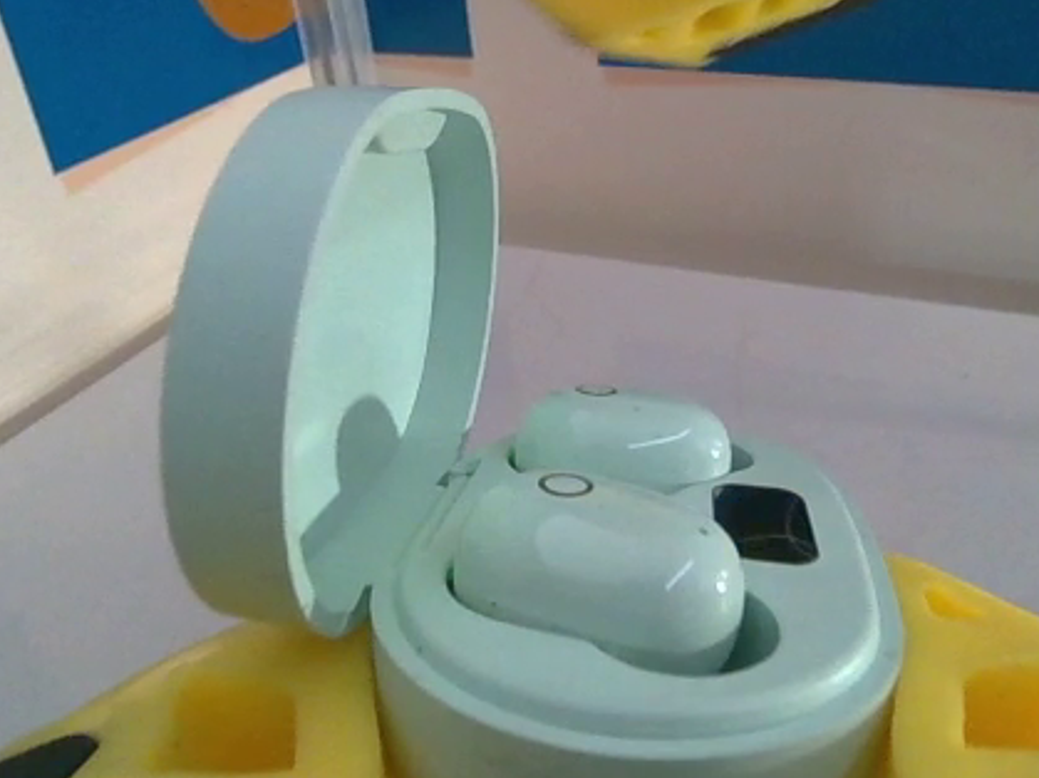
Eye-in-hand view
- the seated earbud at x=593, y=561 span: 2.0 centimetres
- distance camera to the charging case: 8.1 centimetres
- the lid z distance from camera: 5.7 centimetres
